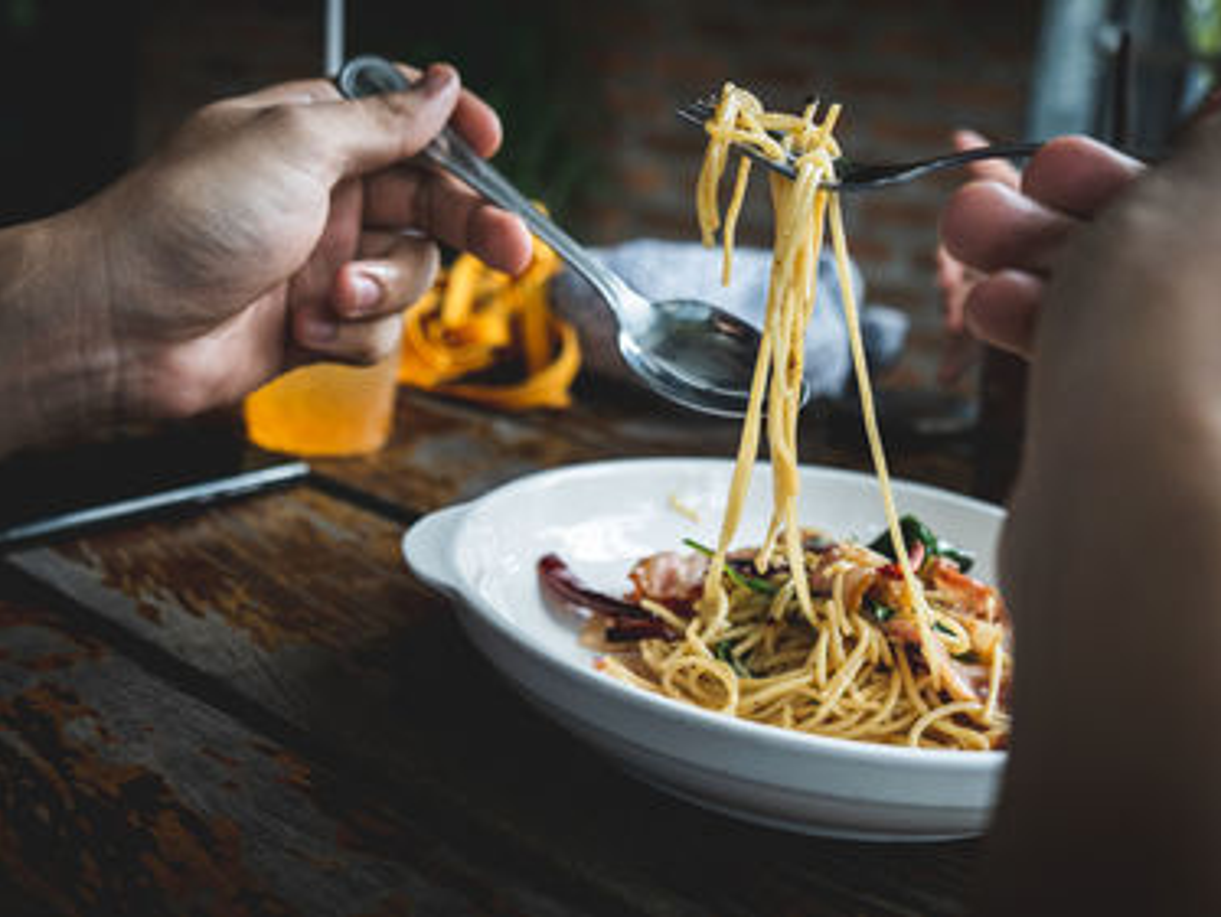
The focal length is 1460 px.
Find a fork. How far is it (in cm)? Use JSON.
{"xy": [866, 171], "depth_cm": 50.8}
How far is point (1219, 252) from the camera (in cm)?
32.9
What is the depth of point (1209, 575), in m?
0.299
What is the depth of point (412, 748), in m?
0.458
